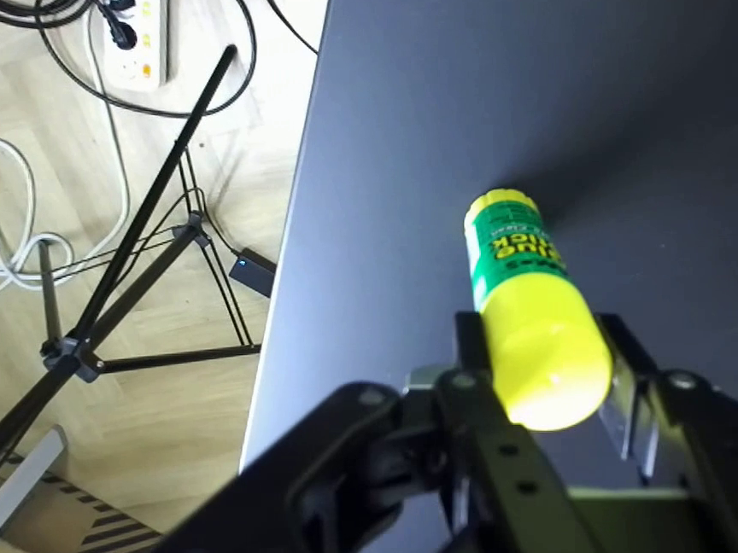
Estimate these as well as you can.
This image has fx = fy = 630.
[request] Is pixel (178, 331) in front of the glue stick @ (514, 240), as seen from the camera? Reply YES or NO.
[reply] NO.
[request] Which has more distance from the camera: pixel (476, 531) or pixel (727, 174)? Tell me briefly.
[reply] That would be pixel (727, 174).
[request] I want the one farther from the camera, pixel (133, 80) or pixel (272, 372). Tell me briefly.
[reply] My answer is pixel (133, 80).
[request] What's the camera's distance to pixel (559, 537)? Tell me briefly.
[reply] 3 inches or so.
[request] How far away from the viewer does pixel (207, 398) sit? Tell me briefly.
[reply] It's 51 inches away.
